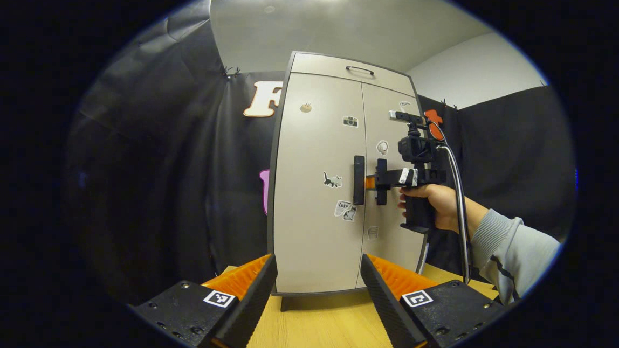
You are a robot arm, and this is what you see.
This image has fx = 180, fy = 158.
Input: The point at 366,81 — depth? (Unit: centimeters)
Output: 51 cm.
Input: What is the distance between the camera and the point at 430,189? (Unit: centimeters)
Output: 25 cm.
Input: What distance separates the point at 328,301 from the camera? (Unit: centimeters)
Output: 50 cm.
Input: I want the one farther from the camera, the point at 261,146 or the point at 305,126.
Output: The point at 261,146.
Input: The point at 261,146 to the point at 305,126, how far? (Unit: centimeters)
Output: 47 cm.
Input: Quick sanity check: the point at 284,275 more than 90 cm out from the camera?
Output: No.
